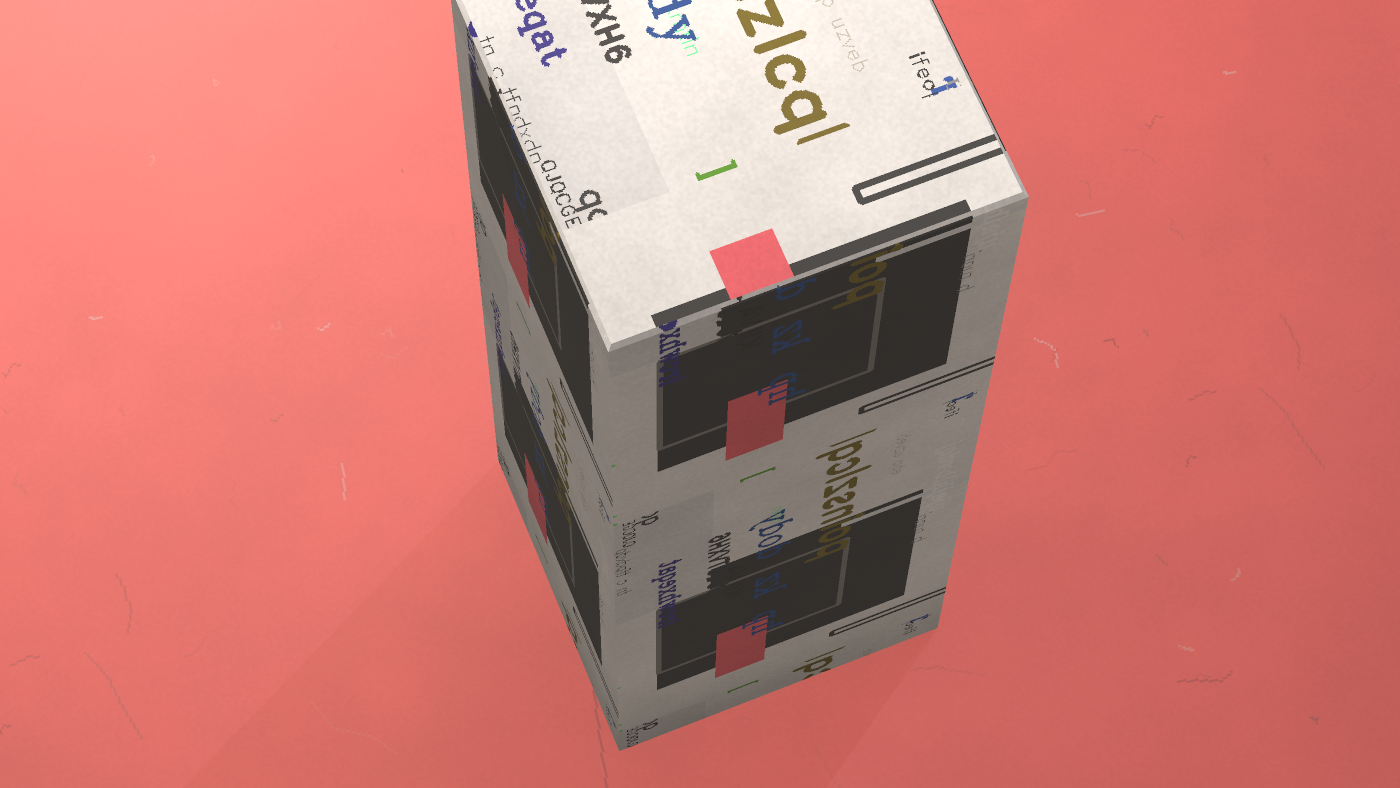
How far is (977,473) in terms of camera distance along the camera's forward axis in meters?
0.78

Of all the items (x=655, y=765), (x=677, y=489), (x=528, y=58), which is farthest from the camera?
(x=655, y=765)

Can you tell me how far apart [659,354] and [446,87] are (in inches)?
9.74

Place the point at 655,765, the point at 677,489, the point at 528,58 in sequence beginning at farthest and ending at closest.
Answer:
1. the point at 655,765
2. the point at 677,489
3. the point at 528,58

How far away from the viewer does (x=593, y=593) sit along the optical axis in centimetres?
70.3

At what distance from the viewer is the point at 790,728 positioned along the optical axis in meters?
0.76

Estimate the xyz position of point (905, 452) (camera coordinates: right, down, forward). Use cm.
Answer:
(3.6, 1.0, 66.5)

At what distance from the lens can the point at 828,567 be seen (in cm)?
70.6

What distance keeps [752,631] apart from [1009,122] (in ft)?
0.49

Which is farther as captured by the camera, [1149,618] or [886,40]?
[1149,618]

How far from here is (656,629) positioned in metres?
0.70

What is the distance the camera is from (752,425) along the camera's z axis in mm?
623

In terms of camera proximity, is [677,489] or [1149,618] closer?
[677,489]

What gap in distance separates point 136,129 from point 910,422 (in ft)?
0.76

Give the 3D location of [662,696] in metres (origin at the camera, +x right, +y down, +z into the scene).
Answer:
(-0.007, 0.059, 0.737)

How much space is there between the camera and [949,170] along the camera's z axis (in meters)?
0.58

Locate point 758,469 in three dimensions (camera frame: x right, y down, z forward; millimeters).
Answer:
(10, 13, 643)

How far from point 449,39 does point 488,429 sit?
3.58 inches

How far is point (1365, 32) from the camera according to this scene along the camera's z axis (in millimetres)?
823

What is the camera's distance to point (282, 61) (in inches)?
32.17

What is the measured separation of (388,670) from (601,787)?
0.05 metres

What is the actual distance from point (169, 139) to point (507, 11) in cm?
23.3
